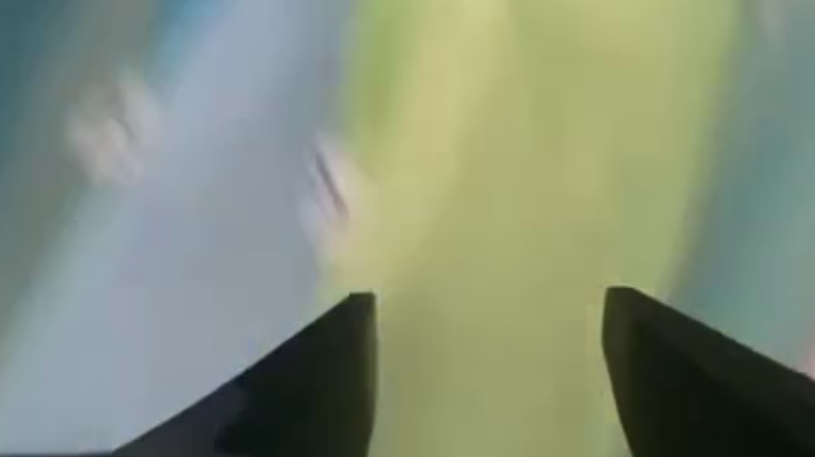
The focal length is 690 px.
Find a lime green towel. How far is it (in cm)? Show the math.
Pixel: (555, 111)
Endpoints: (345, 195), (672, 274)
Apparent span = √((672 − 345)² + (274 − 195)²) = 336 px
True span ≈ 8.7 cm
Distance = focal length × true span / apparent span = 690 × 8.7 / 336 = 17.9 cm
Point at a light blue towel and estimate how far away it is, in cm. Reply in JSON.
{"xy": [216, 257], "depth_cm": 18.9}
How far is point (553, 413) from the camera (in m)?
0.17
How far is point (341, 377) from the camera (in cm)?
7.9
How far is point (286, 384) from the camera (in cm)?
7.2
